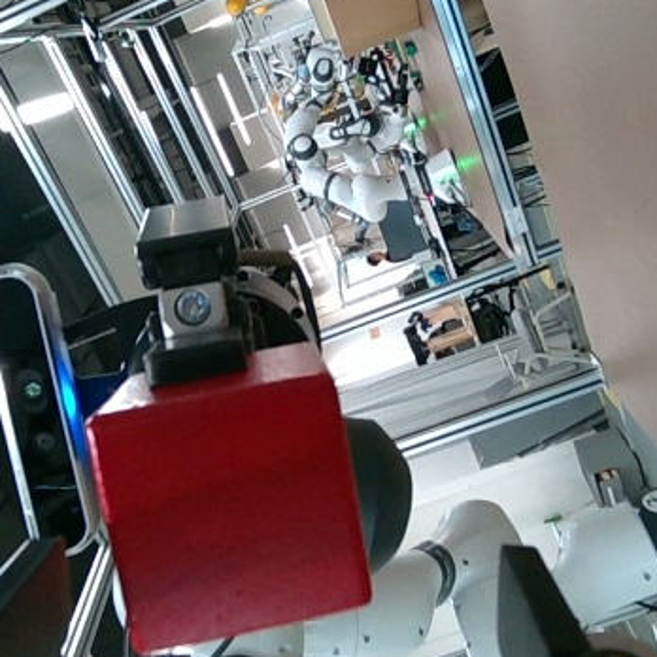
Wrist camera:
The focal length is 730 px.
**What is the two-direction offset between the gripper axis and the red block at pixel (225,472)?
A: left: 0.01 m, down: 0.02 m
B: left: 0.01 m, up: 0.02 m**
B

